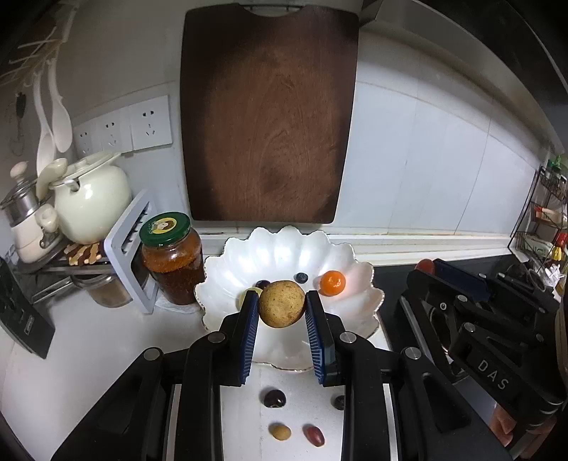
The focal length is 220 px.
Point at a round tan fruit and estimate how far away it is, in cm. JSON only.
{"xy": [282, 304], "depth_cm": 10.7}
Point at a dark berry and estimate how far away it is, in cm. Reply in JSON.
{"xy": [338, 403], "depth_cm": 21.9}
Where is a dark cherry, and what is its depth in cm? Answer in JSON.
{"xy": [274, 398], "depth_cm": 21.8}
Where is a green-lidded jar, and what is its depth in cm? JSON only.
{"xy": [173, 259], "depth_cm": 28.3}
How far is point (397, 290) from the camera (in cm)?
38.4
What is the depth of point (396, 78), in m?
0.260
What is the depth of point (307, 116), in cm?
28.6
